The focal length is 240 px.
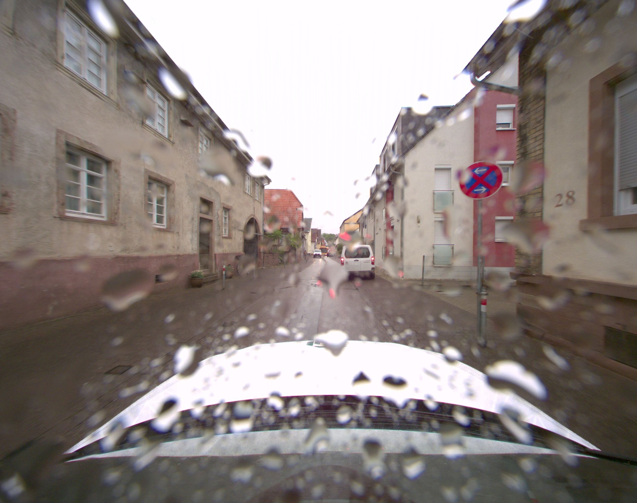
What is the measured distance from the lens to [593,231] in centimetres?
325

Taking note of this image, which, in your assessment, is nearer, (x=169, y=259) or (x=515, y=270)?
(x=515, y=270)

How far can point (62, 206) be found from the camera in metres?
4.73

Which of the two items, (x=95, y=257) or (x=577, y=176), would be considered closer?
(x=577, y=176)

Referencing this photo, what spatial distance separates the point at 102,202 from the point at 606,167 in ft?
31.0

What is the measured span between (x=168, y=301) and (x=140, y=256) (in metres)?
1.44

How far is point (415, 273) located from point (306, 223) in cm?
5614

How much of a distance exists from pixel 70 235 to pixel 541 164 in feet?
29.3

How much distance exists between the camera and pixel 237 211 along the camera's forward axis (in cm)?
1379

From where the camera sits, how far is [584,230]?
3.36m

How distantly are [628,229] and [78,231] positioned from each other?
29.8ft

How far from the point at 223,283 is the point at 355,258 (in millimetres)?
6242

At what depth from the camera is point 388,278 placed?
1200 centimetres

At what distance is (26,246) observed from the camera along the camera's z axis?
4160 mm

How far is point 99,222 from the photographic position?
18.0 ft

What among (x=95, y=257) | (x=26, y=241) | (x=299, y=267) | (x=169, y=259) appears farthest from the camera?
(x=299, y=267)

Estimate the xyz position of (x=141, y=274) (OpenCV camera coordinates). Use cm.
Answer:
(-500, 67, 655)

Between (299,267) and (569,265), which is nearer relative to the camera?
(569,265)

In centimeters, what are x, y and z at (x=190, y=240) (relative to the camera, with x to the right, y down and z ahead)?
(-505, -38, 906)

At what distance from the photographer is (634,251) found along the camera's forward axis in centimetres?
282

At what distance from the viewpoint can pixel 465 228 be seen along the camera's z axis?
12.6 m

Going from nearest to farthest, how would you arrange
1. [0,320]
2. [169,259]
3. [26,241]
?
1. [0,320]
2. [26,241]
3. [169,259]

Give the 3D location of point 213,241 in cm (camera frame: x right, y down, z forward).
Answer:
(-503, -37, 1096)
